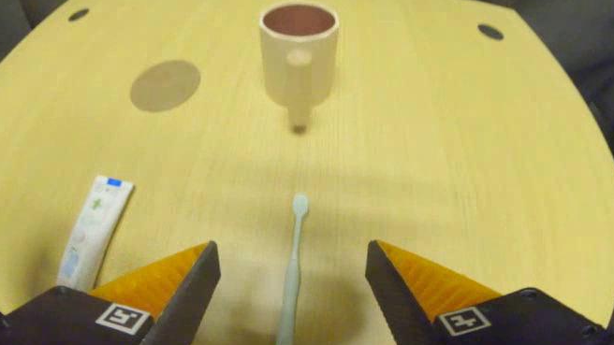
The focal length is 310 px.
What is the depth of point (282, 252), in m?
0.228
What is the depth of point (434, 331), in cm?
6.7
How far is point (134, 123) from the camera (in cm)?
31.5
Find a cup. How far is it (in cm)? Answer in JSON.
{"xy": [299, 23], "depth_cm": 30.5}
